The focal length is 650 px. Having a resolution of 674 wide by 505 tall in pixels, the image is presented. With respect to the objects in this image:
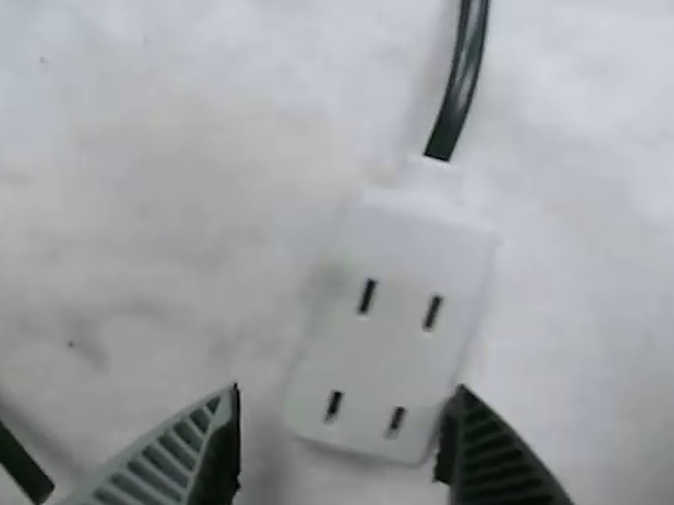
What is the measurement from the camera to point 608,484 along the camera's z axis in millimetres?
158

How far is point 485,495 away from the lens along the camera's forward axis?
0.325ft

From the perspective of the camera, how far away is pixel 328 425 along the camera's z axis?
144mm

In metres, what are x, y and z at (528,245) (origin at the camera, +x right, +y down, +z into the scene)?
(0.041, -0.001, 0.143)

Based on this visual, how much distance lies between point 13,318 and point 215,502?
0.232 ft

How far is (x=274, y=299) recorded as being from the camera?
0.142m

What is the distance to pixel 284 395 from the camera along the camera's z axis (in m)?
0.147

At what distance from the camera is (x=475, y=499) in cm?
9.8

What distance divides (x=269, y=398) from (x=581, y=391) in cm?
7.0

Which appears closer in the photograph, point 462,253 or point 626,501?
point 462,253

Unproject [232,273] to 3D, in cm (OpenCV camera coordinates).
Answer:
(-2.3, 0.5, 14.0)

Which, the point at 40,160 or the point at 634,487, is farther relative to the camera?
the point at 634,487

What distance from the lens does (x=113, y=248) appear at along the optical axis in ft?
0.450

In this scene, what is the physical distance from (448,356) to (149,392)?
2.67 inches

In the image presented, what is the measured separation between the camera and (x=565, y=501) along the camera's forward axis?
9.6 centimetres

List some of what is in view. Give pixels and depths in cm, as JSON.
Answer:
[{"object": "white outlet socket", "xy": [384, 341], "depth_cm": 13.9}]
